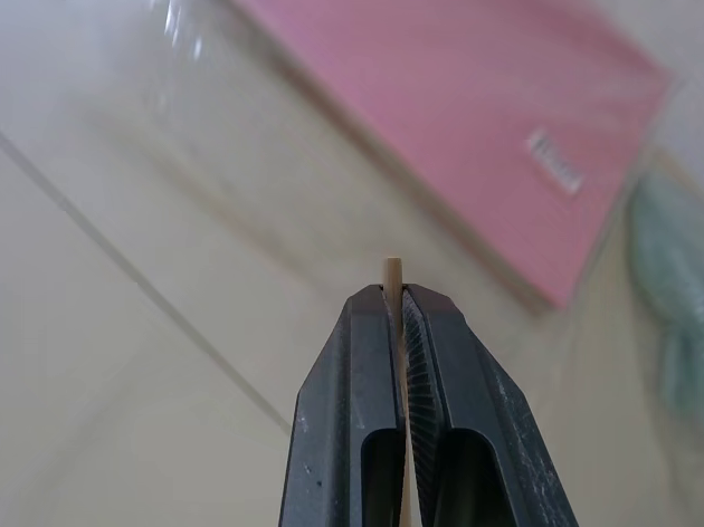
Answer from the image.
How far does pixel 665,306 lie from the point of view of this shot? I need it in millimetres.
~325 mm
depth check: pixel 146,123 beyond pixel 228,59? Return a boolean.
False
Need to know the nearer one: pixel 649,223 or pixel 85,198.
Pixel 85,198
